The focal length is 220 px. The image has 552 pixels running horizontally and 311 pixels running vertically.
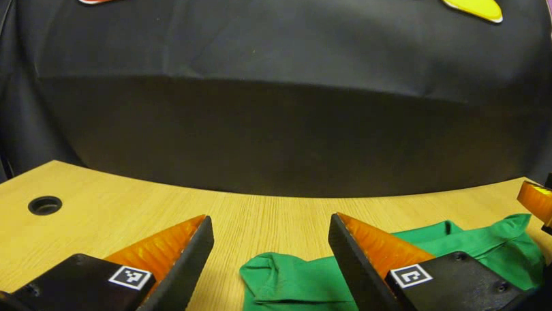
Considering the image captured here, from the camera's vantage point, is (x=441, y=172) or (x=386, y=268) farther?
(x=441, y=172)

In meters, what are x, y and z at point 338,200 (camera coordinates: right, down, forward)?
(0.089, 0.075, 0.301)

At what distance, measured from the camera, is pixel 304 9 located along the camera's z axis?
18.8 centimetres

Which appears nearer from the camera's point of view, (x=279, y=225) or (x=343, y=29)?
(x=343, y=29)

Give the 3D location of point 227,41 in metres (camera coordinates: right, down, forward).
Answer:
(-0.054, -0.141, 0.205)

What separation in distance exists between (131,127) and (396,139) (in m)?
0.350

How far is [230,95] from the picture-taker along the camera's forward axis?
0.225m

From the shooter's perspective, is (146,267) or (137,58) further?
(137,58)

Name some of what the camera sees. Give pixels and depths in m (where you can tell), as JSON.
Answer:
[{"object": "wooden table", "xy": [120, 214], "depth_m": 0.216}, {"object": "green shirt", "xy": [304, 310]}, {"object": "light wood-grain table", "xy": [270, 214], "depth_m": 0.267}, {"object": "creased black cloth wall", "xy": [283, 57], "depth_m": 0.206}]

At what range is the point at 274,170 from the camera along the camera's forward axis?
0.278 m

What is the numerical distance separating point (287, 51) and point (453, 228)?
13.29 inches

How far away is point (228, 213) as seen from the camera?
26.1 cm

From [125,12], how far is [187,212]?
319 mm

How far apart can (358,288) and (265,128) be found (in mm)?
205

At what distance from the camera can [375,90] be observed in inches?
8.37

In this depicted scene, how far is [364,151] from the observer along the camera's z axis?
259mm

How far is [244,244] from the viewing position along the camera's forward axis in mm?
217

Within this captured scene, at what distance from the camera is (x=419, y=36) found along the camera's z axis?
0.187 meters
